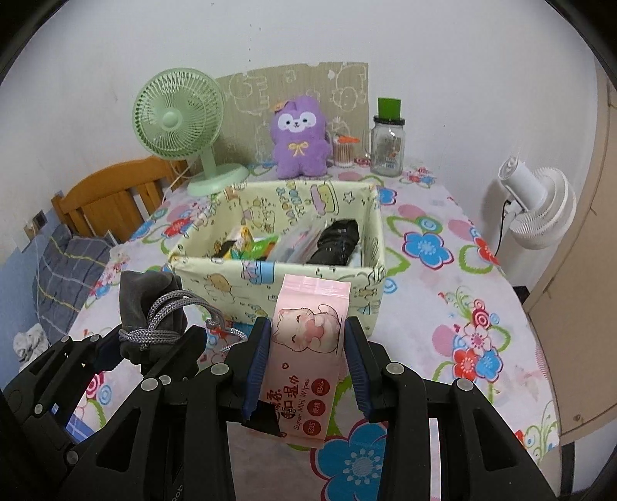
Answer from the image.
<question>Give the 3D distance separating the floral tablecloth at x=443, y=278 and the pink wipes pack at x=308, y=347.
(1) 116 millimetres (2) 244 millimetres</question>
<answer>2</answer>
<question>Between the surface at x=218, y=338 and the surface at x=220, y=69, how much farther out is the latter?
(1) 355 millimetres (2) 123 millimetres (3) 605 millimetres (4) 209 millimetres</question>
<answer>4</answer>
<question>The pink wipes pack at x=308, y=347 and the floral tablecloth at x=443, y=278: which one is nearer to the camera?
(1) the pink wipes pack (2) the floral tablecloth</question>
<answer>1</answer>
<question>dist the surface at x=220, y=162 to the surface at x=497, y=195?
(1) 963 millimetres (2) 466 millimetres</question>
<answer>1</answer>
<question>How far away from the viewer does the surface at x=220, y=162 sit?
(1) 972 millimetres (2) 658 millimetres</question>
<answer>2</answer>
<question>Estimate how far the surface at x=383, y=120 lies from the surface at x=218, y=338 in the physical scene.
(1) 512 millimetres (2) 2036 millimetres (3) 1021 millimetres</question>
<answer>1</answer>
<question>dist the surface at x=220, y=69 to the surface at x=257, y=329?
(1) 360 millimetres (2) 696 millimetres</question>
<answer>2</answer>
